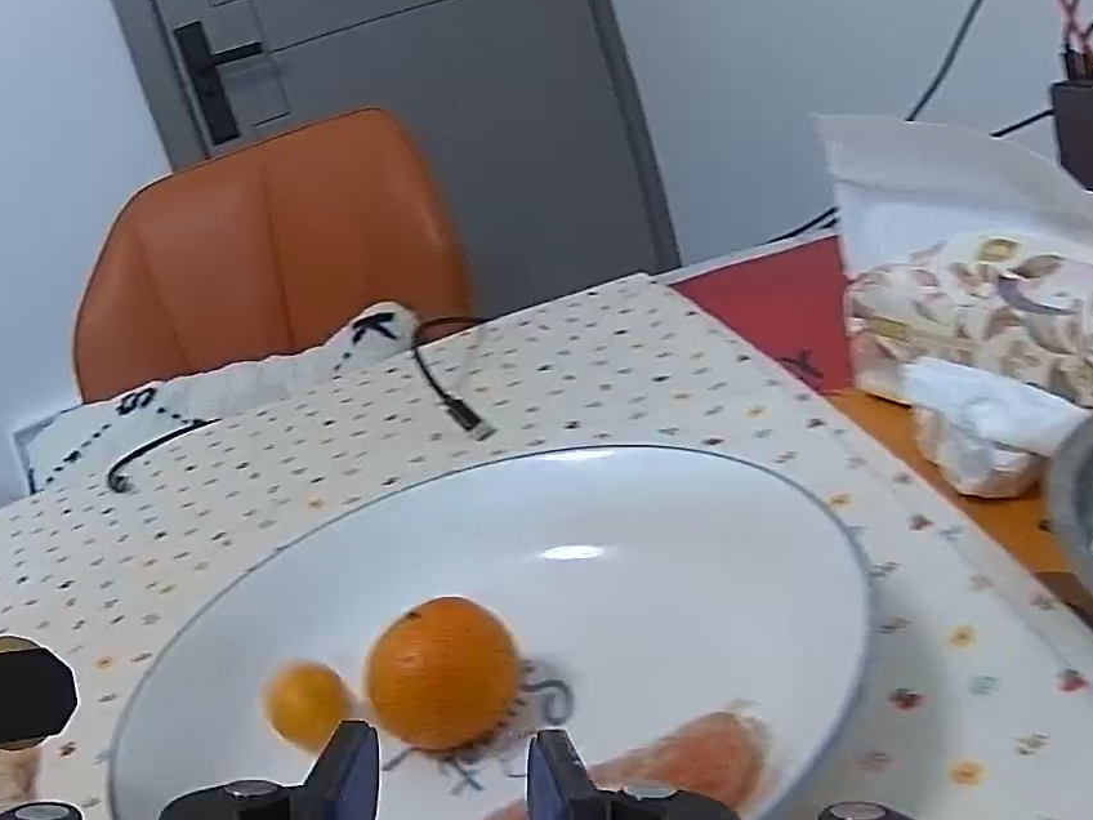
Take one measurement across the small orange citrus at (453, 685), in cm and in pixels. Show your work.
Real size ≈ 3.9 cm
Edge pixels: (393, 625), (495, 727)
Size in the image = sqrt((495 - 393)^2 + (727 - 625)^2) = 144 px
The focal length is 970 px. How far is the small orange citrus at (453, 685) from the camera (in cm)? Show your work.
Depth = focal length * real size / size in the image = 970 * 3.9 / 144 = 26.3 cm
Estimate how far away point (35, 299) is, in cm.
171.1
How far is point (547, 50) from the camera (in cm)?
169.1
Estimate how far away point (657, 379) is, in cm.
46.4
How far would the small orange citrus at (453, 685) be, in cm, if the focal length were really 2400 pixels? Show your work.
Depth = focal length * real size / size in the image = 2400 * 3.9 / 144 = 65.0 cm
